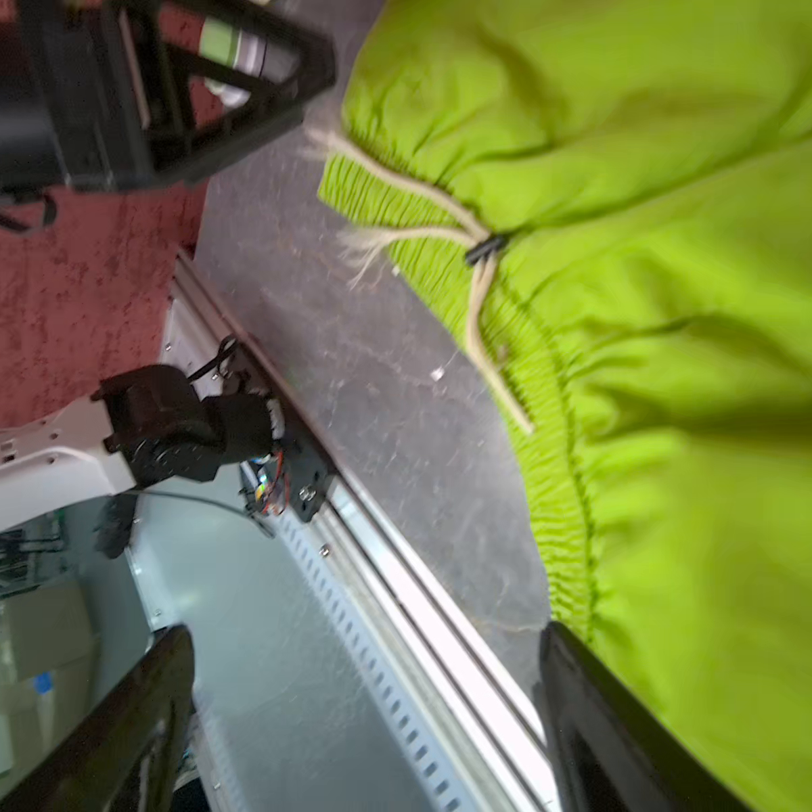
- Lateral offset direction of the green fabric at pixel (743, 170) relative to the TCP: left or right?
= right
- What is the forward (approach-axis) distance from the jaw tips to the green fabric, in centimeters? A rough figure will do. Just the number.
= 12
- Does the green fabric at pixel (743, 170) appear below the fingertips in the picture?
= no
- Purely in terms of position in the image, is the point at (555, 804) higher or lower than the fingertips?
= lower
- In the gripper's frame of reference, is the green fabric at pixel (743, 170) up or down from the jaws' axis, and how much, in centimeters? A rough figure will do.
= 8 up
